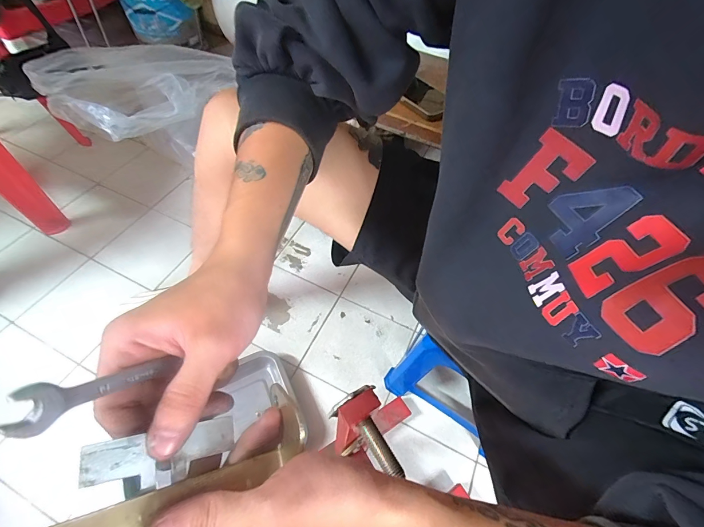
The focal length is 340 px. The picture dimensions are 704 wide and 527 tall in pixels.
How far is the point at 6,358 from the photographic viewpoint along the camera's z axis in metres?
0.74

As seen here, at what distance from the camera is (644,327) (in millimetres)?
176

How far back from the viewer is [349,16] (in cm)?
25.7

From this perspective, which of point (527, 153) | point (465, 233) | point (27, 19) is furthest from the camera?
point (27, 19)

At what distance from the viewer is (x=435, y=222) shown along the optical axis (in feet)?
1.05

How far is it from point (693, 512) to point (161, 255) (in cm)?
102.9

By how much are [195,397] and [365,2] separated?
28.4 centimetres

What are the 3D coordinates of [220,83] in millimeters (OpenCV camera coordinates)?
(-394, -539, 1025)

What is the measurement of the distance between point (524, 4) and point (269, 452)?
0.29 metres

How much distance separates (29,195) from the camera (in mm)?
886

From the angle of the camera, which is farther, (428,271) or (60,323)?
(60,323)

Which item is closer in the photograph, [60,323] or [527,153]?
[527,153]

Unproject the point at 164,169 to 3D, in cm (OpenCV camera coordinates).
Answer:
(-62.1, -31.2, 113.2)

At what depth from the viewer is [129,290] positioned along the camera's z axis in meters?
0.86

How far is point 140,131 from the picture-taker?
869 millimetres

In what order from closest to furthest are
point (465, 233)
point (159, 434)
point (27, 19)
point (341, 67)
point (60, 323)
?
point (159, 434) < point (341, 67) < point (465, 233) < point (60, 323) < point (27, 19)

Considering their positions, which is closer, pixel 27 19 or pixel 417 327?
pixel 417 327

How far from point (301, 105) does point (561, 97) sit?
0.19 m

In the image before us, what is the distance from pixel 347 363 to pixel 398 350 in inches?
4.75

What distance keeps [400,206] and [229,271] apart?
0.835ft

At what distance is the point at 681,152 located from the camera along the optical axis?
170 millimetres

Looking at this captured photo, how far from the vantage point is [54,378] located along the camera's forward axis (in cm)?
72.4

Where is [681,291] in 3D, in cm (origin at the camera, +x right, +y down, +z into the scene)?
(15.8, 1.3, 16.4)
